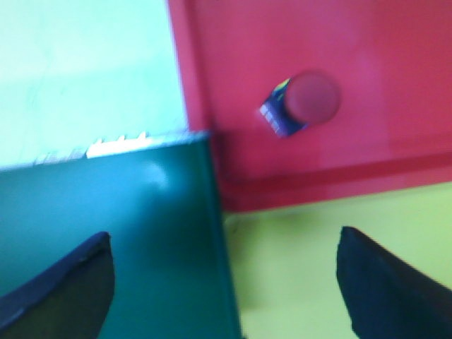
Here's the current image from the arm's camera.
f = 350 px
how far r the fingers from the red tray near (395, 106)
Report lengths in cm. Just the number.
27
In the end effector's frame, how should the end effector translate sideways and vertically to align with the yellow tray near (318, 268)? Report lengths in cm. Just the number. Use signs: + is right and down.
[+8, +13]
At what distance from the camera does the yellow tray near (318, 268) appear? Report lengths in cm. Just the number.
32
